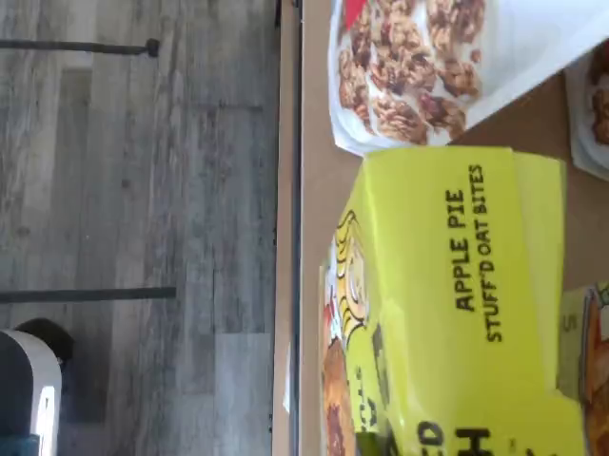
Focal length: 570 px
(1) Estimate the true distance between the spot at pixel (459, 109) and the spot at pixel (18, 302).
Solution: Measured point to point, the spot at pixel (459, 109) and the spot at pixel (18, 302) are 95.4 centimeters apart.
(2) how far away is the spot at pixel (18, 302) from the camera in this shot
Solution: The spot at pixel (18, 302) sits 97.9 centimeters from the camera.
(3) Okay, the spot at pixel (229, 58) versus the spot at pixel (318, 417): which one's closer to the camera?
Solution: In the comparison between the spot at pixel (229, 58) and the spot at pixel (318, 417), the closer to the camera is the spot at pixel (318, 417).
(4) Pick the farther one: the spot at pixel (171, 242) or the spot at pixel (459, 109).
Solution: Of the spot at pixel (171, 242) and the spot at pixel (459, 109), the more distant from the viewpoint is the spot at pixel (171, 242).
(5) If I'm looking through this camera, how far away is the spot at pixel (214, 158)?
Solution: Along the camera's viewing axis, the spot at pixel (214, 158) is 107.0 centimeters out.
